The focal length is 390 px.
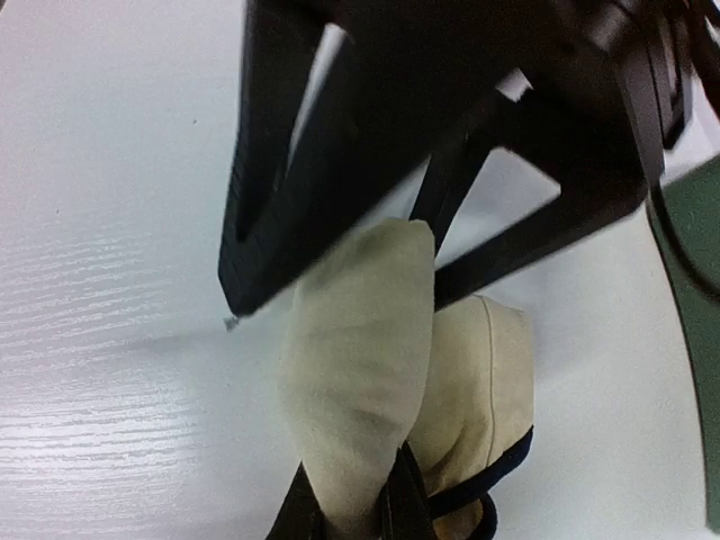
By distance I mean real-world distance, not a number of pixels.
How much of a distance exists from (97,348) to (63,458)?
0.118ft

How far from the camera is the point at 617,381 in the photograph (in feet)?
0.517

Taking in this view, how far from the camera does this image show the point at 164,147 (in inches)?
4.57

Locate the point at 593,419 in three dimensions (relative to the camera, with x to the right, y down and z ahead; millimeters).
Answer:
(112, 69, 146)

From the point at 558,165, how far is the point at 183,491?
0.446ft

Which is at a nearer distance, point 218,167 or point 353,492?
point 353,492

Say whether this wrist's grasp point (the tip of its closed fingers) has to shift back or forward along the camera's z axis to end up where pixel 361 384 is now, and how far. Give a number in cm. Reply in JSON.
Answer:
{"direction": "back", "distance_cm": 1.9}

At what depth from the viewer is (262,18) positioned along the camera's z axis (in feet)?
0.199

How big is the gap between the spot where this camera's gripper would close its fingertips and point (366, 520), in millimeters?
28

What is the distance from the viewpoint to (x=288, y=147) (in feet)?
0.244

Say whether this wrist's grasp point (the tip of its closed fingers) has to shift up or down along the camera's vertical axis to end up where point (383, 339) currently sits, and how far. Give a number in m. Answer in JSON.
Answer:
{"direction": "up", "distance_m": 0.038}

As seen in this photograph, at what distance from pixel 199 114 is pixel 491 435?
0.146 meters

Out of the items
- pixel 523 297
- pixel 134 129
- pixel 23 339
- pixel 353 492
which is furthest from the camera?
pixel 523 297

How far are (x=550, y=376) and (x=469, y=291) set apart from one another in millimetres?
75

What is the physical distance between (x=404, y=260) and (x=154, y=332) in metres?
0.073

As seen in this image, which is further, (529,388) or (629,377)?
(629,377)

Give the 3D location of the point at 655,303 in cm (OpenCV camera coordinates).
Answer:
(18.6, 2.0, 18.7)

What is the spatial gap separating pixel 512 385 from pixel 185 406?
0.341 feet

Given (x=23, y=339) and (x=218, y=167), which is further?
(x=218, y=167)

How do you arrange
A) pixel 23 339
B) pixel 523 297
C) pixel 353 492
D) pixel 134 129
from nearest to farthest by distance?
pixel 353 492 < pixel 23 339 < pixel 134 129 < pixel 523 297

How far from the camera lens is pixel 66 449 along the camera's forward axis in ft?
0.272

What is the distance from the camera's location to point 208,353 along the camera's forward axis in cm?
10.5

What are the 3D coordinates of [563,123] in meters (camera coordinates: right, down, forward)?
(0.055, -0.038, 0.085)

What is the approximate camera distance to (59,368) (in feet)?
0.290

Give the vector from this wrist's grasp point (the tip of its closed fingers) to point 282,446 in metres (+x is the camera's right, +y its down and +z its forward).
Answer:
(-0.020, -0.001, 0.011)

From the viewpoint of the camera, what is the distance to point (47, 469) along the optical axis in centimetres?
7.9

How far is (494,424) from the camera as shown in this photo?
0.109 m
